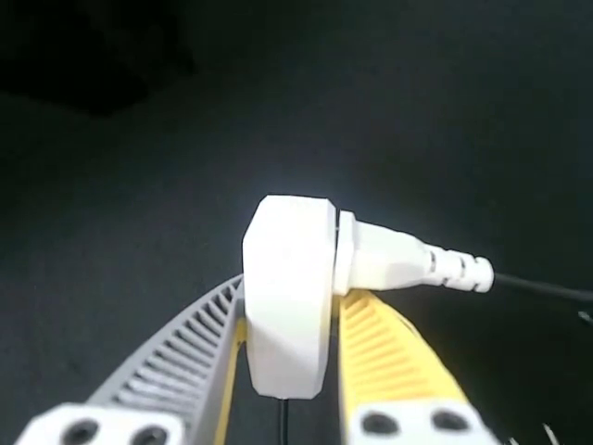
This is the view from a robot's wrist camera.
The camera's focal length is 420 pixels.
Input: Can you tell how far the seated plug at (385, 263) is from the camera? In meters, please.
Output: 0.098
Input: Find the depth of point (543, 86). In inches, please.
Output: 7.3
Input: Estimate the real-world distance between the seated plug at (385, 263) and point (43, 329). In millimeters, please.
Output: 177
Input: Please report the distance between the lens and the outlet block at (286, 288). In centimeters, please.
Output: 9.7
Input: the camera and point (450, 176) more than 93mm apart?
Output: yes
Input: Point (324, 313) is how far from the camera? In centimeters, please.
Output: 10.0
